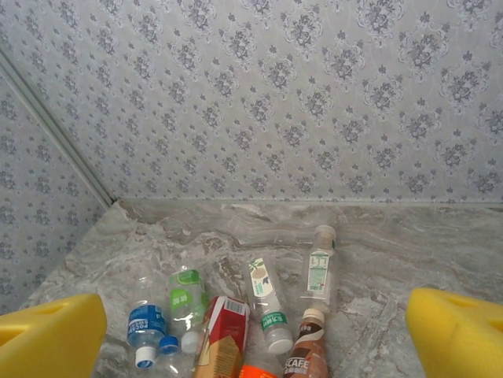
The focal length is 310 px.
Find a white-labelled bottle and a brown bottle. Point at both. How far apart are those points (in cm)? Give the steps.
White-labelled bottle: pixel (264, 293), depth ~ 49.0 cm
Brown bottle: pixel (306, 362), depth ~ 39.5 cm
Gap across the image ~ 7.8 cm
Depth gap = 49.0 - 39.5 = 9.5 cm
Total distance = sqrt(gap across the image**2 + depth gap**2) = sqrt(7.8**2 + 9.5**2) = 12.3 cm
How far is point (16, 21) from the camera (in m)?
0.671
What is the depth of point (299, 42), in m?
0.510
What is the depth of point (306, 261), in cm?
51.9
